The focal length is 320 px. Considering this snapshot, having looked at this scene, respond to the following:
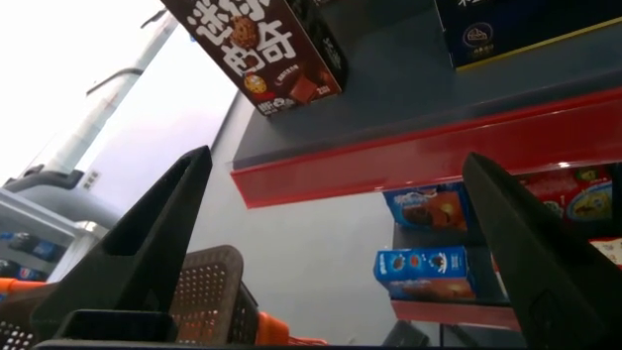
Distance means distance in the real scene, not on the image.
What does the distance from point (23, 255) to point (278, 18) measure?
5.508 feet

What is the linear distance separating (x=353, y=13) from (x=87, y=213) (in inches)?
66.73

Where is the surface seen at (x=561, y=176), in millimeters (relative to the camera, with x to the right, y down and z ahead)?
(348, 3, 449)

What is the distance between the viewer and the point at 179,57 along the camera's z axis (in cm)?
215.3

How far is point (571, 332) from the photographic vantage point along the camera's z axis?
7.2cm

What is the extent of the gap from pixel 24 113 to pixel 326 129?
2.205m

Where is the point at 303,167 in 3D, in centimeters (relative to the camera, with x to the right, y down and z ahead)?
(-0.6, -0.6, 26.2)

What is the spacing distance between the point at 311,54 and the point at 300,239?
1.140 metres

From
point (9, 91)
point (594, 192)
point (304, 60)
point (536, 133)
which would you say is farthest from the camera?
point (9, 91)

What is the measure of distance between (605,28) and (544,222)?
0.170 meters

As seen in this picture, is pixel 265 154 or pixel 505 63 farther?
pixel 265 154

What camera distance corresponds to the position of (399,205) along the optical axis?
1.931ft

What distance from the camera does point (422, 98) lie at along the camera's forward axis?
0.225m

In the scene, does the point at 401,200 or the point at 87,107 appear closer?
the point at 401,200

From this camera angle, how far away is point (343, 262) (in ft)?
3.851

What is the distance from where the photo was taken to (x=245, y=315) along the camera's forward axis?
308mm

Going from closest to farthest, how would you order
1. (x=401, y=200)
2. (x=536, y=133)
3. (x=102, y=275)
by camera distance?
(x=102, y=275) < (x=536, y=133) < (x=401, y=200)

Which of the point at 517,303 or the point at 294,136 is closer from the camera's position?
the point at 517,303

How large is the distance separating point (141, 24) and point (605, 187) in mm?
2815

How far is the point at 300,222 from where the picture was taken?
4.531ft

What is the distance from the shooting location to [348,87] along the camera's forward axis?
276mm

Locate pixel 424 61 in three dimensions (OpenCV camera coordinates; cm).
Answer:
(8.6, -8.6, 24.7)

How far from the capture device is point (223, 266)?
0.324 m
